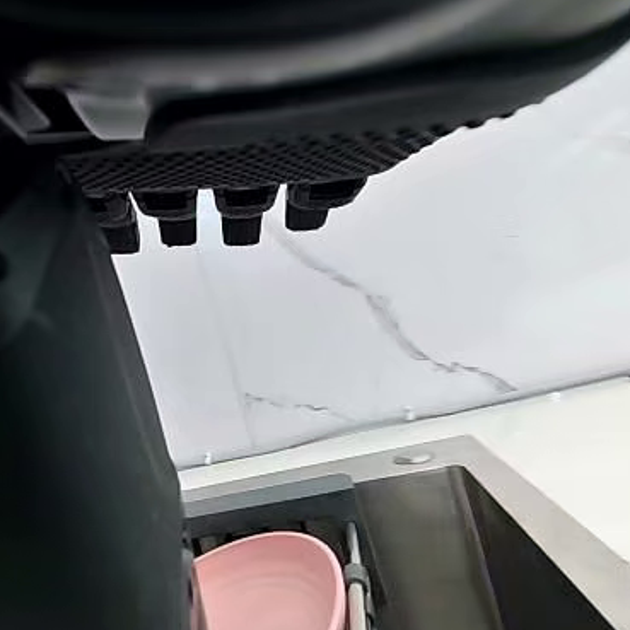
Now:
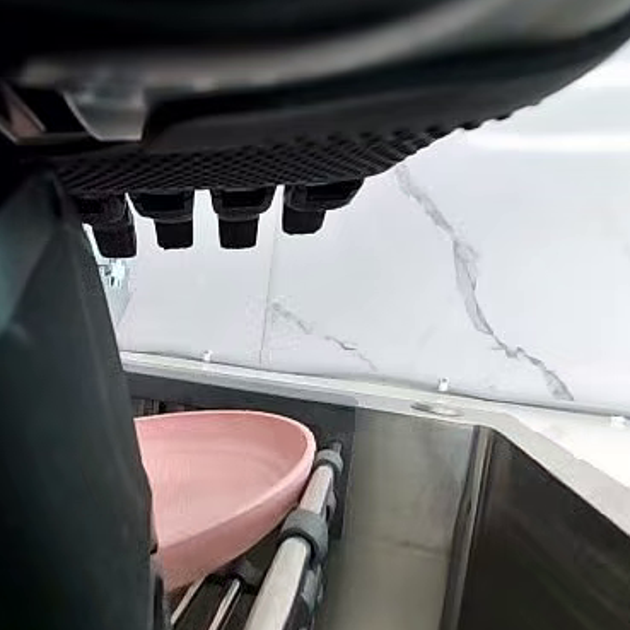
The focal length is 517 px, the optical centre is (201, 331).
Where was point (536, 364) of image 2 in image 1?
[473, 371]
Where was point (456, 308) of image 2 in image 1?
[392, 347]
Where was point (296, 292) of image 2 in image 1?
[259, 379]
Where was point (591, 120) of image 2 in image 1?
[433, 166]
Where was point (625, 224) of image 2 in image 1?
[493, 237]
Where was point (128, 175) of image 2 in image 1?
on the gripper
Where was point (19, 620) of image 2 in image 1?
on the gripper
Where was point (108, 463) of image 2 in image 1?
on the gripper
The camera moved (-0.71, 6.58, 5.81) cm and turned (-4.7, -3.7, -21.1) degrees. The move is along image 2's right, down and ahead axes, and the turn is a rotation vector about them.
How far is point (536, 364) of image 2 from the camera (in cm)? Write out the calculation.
Match in image 1: (473, 371)
Lens distortion: small
Corrected for the turn = (473, 371) rotated by (4.7, 3.7, 21.1) degrees = (487, 434)
Disparity in y = 434 - 364 = 70 px
Pixels from centre = 434 - 331 = 103 px
Depth = (focal length * move down - pixels from centre * move ahead) / disparity = (517 * 6.58 - 103 * 5.81) / 70 = (3401.86 - 598.43) / 70 = 2803.43 / 70 = 40.0 cm
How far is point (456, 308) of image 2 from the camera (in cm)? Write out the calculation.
Match in image 1: (392, 347)
Lens distortion: small
Corrected for the turn = (392, 347) rotated by (4.7, 3.7, 21.1) degrees = (418, 381)
Disparity in y = 381 - 308 = 73 px
Pixels from centre = 381 - 331 = 50 px
Depth = (focal length * move down - pixels from centre * move ahead) / disparity = (517 * 6.58 - 50 * 5.81) / 73 = (3401.86 - 290.5) / 73 = 3111.36 / 73 = 42.6 cm
